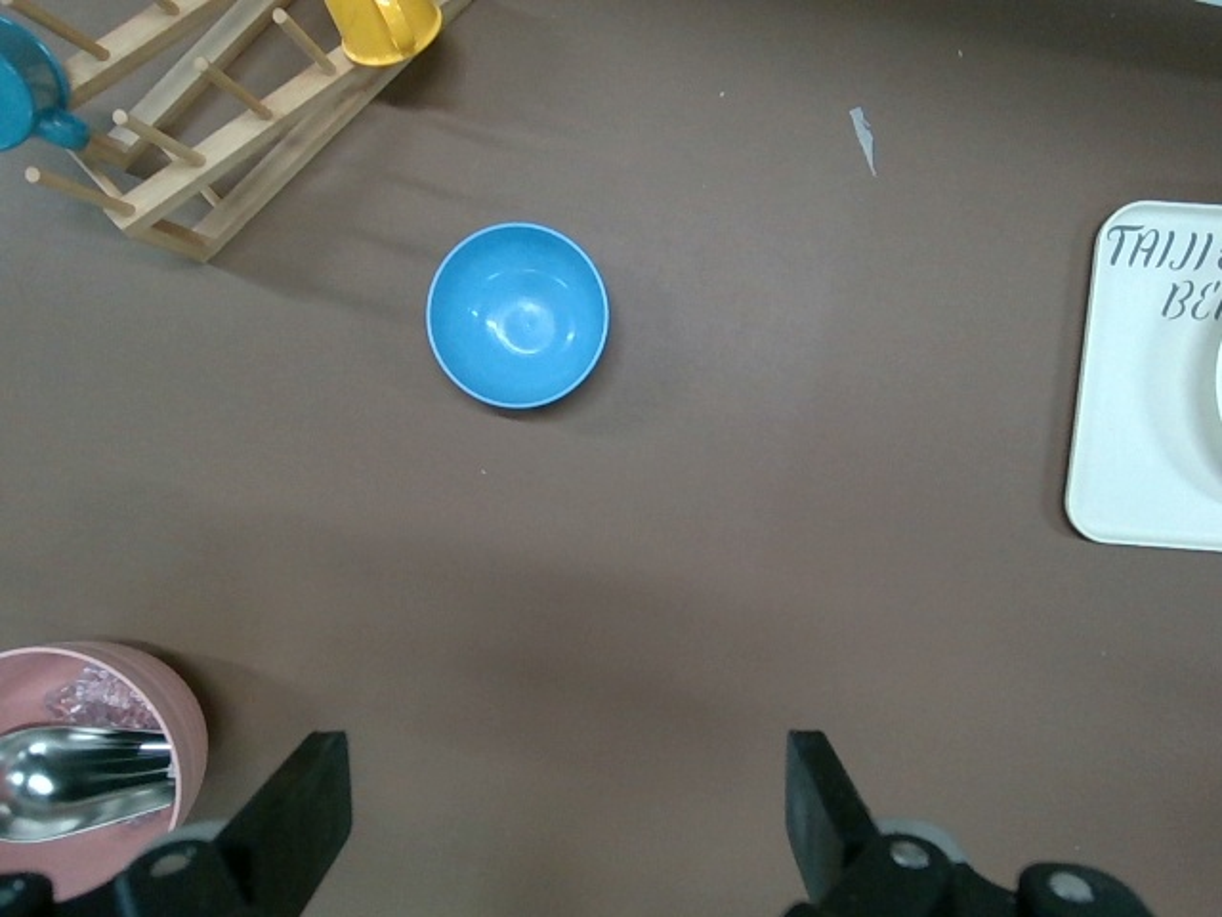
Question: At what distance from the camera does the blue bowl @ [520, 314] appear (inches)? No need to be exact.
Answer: Estimated at 23 inches.

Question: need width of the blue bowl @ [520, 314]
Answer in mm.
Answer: I'd put it at 135 millimeters.

